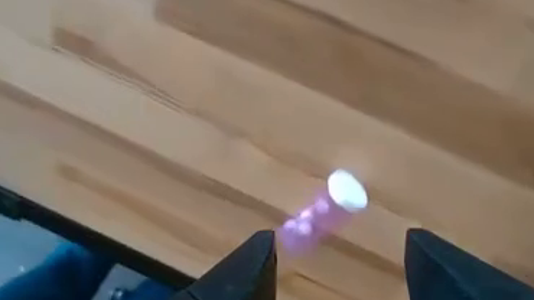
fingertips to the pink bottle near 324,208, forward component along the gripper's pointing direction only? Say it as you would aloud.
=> One hundred ninety-two millimetres.
